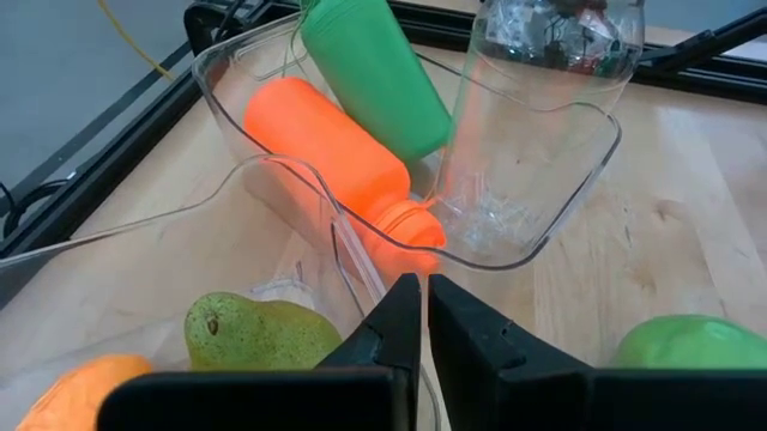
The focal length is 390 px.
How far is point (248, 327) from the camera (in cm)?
16.3
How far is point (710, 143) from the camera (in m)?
0.407
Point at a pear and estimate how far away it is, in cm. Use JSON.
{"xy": [248, 335], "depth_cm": 16.2}
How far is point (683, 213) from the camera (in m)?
0.342
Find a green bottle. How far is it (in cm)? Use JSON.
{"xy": [355, 41], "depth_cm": 27.4}
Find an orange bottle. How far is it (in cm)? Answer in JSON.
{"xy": [302, 127], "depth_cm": 27.8}
